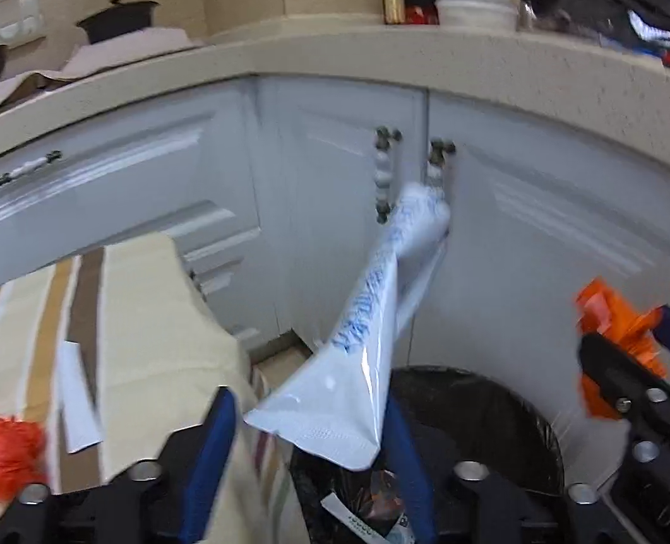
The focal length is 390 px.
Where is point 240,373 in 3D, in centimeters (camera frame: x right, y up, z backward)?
(-5.9, -6.3, -23.2)

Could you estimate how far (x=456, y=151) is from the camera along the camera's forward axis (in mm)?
364

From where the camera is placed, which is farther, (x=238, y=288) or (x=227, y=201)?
(x=238, y=288)

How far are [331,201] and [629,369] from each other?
0.522 meters

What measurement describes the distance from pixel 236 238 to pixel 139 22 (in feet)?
1.818

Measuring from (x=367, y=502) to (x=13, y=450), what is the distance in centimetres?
36.4

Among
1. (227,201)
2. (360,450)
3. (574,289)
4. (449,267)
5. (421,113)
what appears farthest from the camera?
(227,201)

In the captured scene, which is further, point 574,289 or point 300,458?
point 300,458

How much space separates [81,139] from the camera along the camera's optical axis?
19.70 inches

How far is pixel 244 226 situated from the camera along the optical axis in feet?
2.541

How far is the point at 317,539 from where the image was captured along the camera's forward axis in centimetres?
27.6

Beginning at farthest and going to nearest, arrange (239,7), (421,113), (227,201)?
(239,7) → (227,201) → (421,113)

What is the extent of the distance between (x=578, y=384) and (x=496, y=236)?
0.560 feet

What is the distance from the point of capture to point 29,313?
271 mm

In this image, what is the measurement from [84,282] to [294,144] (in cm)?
41.6

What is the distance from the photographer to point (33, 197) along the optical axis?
48.5 centimetres

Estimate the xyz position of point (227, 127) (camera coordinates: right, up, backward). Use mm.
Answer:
(-190, 265, -654)

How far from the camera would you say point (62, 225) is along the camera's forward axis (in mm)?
535

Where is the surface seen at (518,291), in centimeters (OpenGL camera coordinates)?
(18.4, -1.7, -35.9)

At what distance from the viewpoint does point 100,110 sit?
1.604ft

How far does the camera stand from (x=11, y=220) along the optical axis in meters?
0.471

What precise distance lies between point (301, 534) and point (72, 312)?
25.6 cm

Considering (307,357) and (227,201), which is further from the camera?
(307,357)
